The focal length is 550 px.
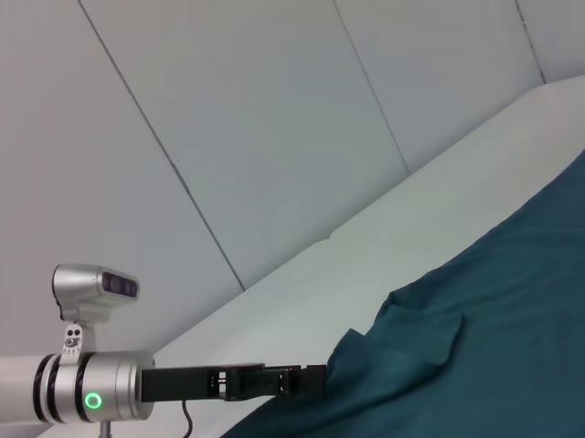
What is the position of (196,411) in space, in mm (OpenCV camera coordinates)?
(-110, 205, 599)

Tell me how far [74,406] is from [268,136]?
1.893ft

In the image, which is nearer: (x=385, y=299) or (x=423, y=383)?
(x=423, y=383)

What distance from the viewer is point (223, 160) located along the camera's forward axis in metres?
0.873

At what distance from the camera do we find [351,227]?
91.0cm

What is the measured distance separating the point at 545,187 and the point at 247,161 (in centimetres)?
44.1

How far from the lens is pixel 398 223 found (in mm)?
822

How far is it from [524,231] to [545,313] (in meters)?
0.162

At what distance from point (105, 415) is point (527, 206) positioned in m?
0.496

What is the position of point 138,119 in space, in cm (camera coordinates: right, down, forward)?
(-23.3, -14.9, 81.2)

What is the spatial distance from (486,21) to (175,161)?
665 millimetres

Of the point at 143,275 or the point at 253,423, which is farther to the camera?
the point at 143,275

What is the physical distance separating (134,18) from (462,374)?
0.658m

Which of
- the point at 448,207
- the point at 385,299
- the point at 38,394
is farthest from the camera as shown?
the point at 448,207

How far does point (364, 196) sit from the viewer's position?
0.992 metres

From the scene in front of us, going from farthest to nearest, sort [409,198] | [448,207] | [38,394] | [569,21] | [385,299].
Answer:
[569,21]
[409,198]
[448,207]
[385,299]
[38,394]

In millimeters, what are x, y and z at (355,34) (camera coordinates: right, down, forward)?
(98, -324, 959)

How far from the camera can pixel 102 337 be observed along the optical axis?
80.8cm

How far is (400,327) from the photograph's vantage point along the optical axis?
0.522 metres

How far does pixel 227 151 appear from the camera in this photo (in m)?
0.875

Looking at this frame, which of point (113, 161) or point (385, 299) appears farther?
point (113, 161)

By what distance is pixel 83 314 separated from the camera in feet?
1.454

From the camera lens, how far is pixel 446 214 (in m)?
0.759
